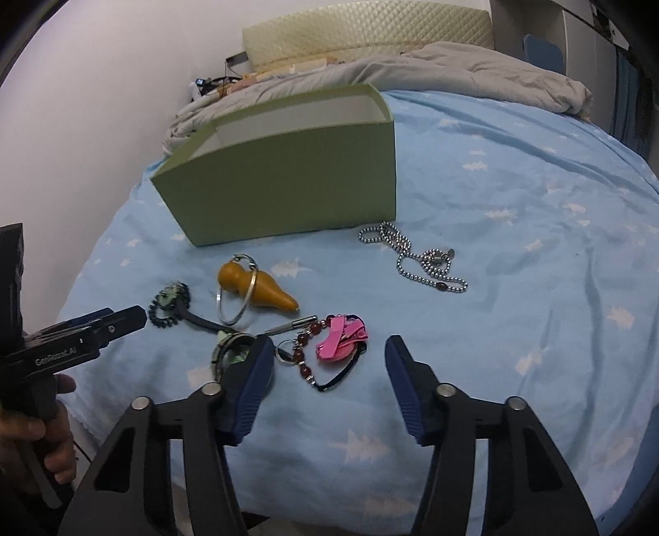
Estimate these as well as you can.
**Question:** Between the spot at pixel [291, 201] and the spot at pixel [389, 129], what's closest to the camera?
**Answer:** the spot at pixel [389, 129]

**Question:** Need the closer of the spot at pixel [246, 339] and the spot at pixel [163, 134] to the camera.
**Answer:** the spot at pixel [246, 339]

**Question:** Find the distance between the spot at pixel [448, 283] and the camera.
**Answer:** 187 millimetres

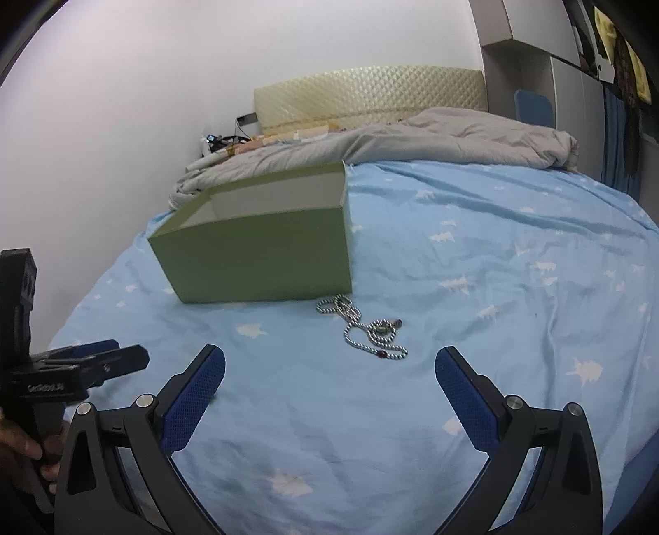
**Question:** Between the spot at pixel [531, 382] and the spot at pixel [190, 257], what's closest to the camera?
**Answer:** the spot at pixel [531, 382]

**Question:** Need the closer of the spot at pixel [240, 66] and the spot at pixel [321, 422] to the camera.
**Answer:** the spot at pixel [321, 422]

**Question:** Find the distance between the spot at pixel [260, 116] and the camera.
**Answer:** 1607 millimetres

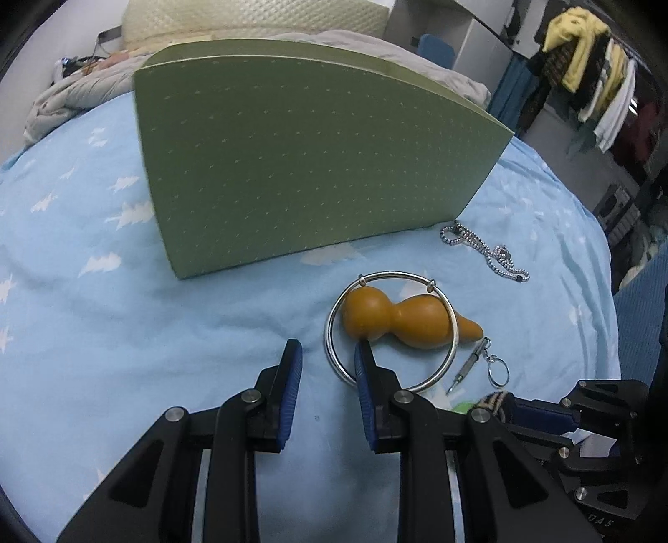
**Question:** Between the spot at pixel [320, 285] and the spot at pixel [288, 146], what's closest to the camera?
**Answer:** the spot at pixel [288, 146]

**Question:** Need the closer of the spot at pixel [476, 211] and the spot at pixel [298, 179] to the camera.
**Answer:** the spot at pixel [298, 179]

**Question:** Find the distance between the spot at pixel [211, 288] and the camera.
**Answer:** 127 millimetres

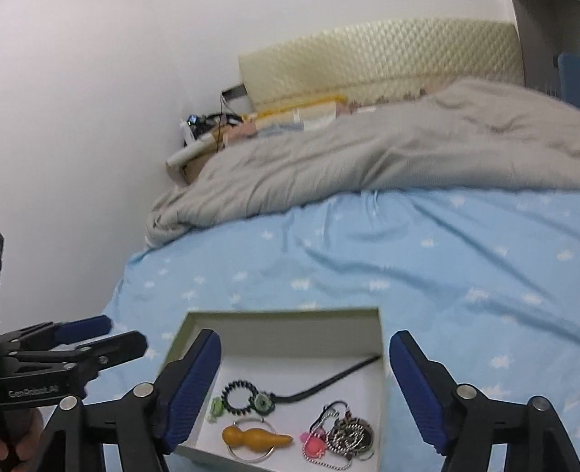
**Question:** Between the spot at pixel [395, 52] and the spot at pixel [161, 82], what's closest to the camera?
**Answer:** the spot at pixel [395, 52]

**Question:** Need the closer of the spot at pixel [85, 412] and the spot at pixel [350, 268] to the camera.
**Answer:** the spot at pixel [85, 412]

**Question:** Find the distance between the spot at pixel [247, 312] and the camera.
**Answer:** 316 millimetres

